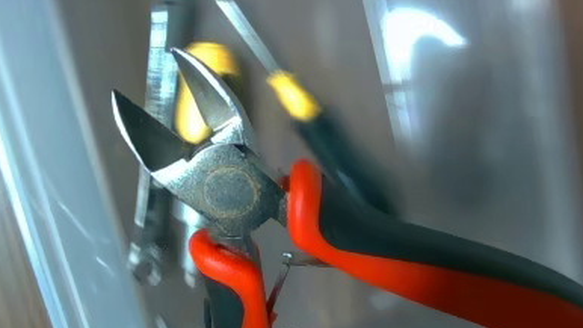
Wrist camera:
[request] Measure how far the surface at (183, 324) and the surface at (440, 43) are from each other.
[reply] about 213 millimeters
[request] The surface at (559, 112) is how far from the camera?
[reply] about 312 millimeters
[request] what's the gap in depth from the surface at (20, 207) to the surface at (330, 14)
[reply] about 36 millimeters
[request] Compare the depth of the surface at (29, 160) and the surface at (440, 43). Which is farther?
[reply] the surface at (440, 43)
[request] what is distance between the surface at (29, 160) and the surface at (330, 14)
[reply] about 176 millimeters
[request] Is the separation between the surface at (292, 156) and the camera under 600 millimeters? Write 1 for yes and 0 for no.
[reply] 1
